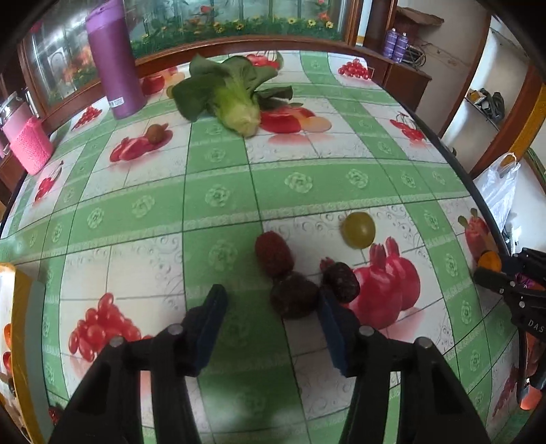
Is it the leafy cabbage or the green grape that's closer to the camera? Tell me briefly.
Answer:
The green grape sits closer.
Confirm or deny: the dark berry is wider than 1 centimeter.
Answer:
yes
How far back from the lens is the dark berry, in centimetres? Tell me briefly.
Answer:
That's 10.9 centimeters.
What's the range from the camera to the table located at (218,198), in centimetres? Tell me briefly.
Answer:
Looks like 15.9 centimeters.
